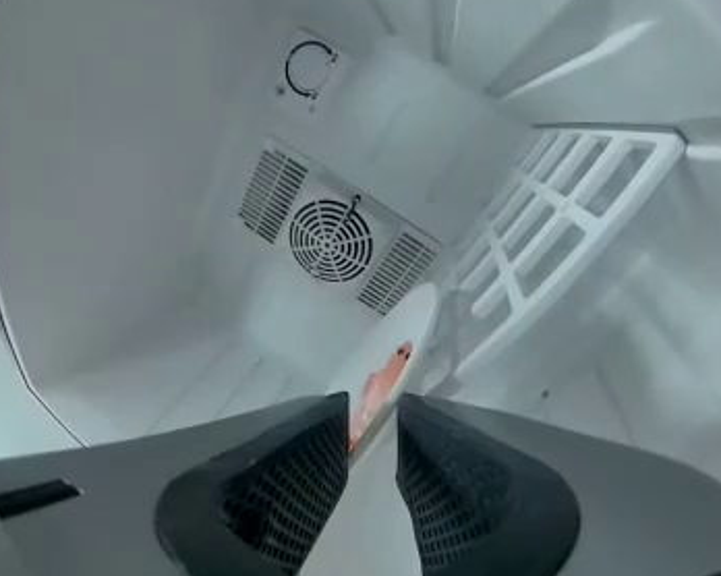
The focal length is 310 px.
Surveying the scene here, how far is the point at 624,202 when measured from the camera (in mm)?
68

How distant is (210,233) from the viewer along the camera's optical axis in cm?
32.5

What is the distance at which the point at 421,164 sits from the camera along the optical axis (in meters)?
0.23

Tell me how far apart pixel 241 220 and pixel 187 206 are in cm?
5.5

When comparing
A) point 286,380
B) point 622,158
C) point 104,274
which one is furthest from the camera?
point 286,380

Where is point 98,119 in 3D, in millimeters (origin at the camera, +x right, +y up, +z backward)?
(-155, 93, -136)

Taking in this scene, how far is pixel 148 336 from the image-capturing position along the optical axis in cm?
30.3

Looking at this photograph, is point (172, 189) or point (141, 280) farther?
point (141, 280)

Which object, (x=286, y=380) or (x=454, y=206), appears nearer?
(x=454, y=206)

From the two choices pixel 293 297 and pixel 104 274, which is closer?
pixel 104 274

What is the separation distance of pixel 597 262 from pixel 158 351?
431mm

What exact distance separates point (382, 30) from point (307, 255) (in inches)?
8.03

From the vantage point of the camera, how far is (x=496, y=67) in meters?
0.12

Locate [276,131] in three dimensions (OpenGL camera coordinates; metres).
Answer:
(-0.076, 0.136, -0.251)

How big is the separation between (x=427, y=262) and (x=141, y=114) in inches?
9.74

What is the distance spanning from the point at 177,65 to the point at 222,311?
0.912 ft

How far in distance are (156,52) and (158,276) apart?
0.737ft

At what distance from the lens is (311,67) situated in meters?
0.21

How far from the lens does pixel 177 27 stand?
134mm

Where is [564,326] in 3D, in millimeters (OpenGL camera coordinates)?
(193, -41, -267)

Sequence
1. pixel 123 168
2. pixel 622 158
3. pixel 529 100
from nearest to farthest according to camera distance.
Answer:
pixel 622 158 < pixel 529 100 < pixel 123 168

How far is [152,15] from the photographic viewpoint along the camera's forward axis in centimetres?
11.5

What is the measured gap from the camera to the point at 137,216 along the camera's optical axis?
22.2 centimetres
